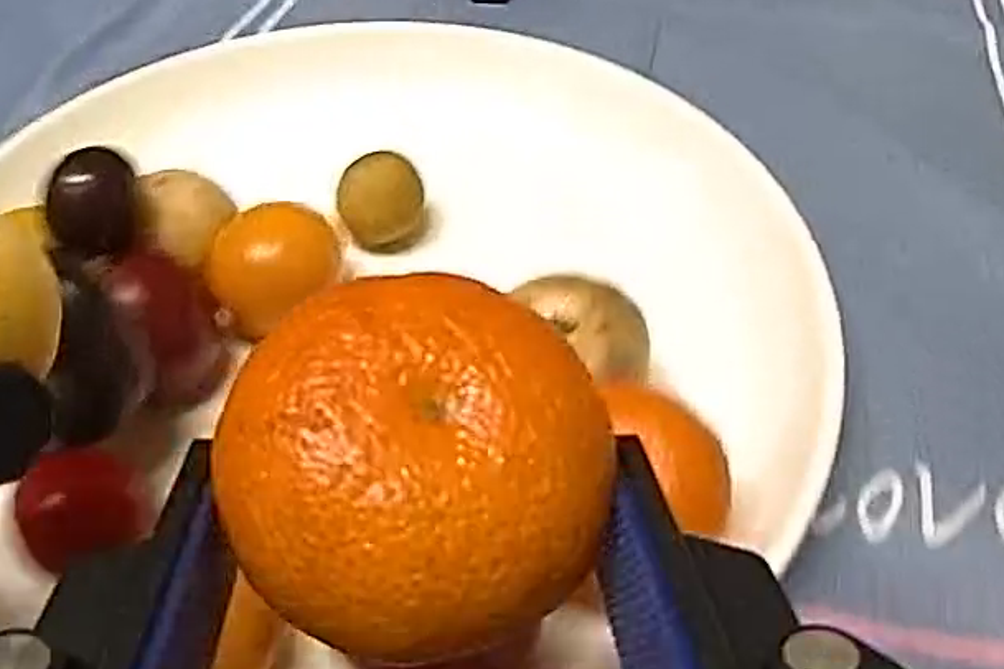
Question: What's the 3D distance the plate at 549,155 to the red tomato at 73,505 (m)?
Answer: Around 0.174 m

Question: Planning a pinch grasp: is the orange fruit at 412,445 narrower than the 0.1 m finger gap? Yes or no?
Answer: Yes

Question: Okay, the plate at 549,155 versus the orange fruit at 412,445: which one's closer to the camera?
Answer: The orange fruit

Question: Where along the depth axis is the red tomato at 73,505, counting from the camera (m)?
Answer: Around 0.204 m

